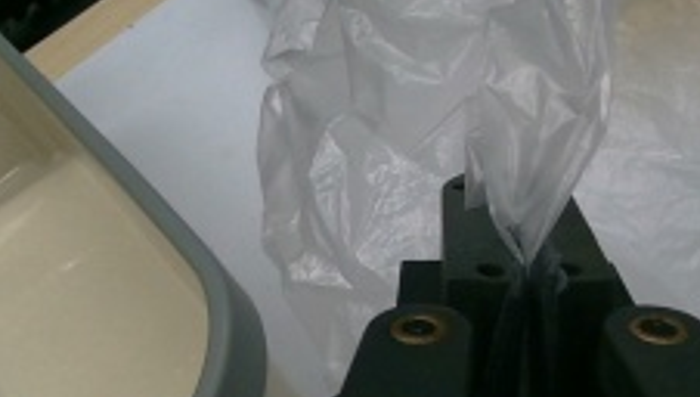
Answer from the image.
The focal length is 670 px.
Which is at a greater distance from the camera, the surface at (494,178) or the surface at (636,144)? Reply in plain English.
The surface at (636,144) is more distant.

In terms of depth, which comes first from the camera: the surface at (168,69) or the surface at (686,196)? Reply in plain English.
Looks like the surface at (686,196).

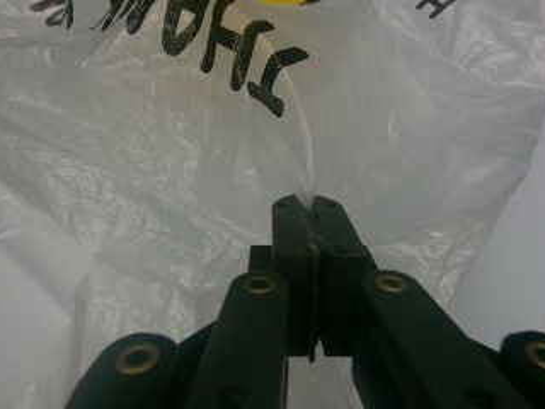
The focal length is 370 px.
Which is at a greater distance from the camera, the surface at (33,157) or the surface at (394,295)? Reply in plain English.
The surface at (33,157) is more distant.

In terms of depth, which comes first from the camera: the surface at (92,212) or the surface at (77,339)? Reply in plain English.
Looks like the surface at (77,339).

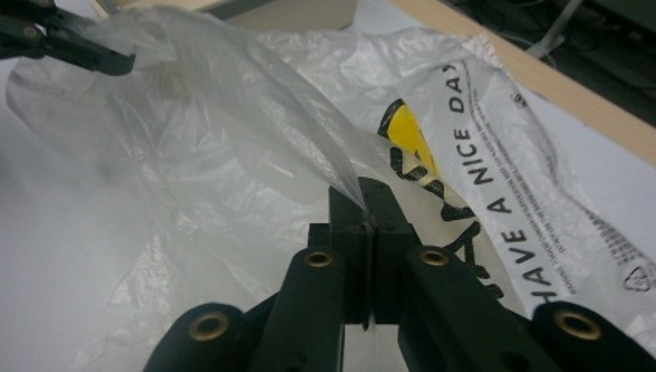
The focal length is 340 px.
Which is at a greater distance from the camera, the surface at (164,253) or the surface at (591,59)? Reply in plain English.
The surface at (591,59) is more distant.

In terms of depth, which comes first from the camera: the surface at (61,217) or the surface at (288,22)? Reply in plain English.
Looks like the surface at (61,217).

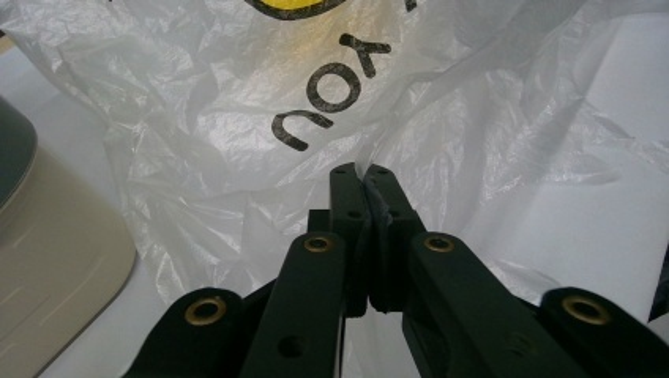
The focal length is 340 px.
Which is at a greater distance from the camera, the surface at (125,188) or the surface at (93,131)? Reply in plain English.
The surface at (93,131) is more distant.

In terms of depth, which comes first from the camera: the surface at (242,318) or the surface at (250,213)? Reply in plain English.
Looks like the surface at (242,318).

